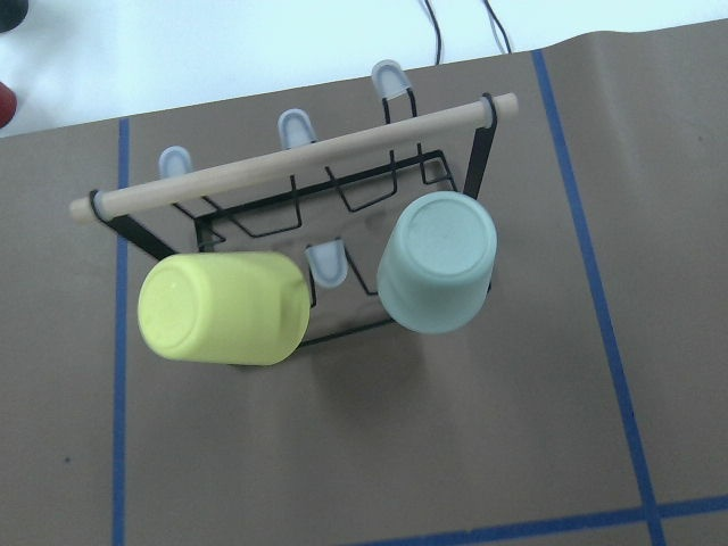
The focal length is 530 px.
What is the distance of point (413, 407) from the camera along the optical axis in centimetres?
42.1

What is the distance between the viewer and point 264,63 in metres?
0.644

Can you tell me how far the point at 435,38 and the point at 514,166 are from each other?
0.832 ft

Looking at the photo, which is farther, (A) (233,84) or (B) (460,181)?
(A) (233,84)

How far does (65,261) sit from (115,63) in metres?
0.318

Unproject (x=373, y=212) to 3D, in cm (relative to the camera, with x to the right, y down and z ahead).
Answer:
(0.9, -5.5, 46.4)

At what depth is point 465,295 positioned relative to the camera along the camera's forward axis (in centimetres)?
30.8

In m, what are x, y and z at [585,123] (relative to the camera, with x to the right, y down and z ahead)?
(0.198, -0.136, 0.473)

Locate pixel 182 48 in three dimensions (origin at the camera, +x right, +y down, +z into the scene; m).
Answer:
(-0.227, -0.285, 0.661)

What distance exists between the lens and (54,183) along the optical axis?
0.502 metres

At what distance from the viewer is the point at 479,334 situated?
432 millimetres

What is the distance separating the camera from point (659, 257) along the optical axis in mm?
437

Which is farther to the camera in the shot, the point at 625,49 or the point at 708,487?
the point at 625,49

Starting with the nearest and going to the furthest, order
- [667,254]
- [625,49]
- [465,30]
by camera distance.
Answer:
[667,254], [625,49], [465,30]

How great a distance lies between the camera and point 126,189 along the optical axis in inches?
11.51

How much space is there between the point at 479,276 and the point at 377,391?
0.170 meters

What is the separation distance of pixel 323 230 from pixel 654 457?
1.042 feet

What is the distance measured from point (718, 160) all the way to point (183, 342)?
1.502 ft

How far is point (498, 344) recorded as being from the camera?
42.9 cm

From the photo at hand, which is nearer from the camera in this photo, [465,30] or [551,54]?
[551,54]

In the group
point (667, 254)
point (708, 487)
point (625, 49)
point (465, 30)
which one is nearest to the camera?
point (708, 487)

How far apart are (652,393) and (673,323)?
0.194 feet

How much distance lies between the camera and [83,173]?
1.651 ft
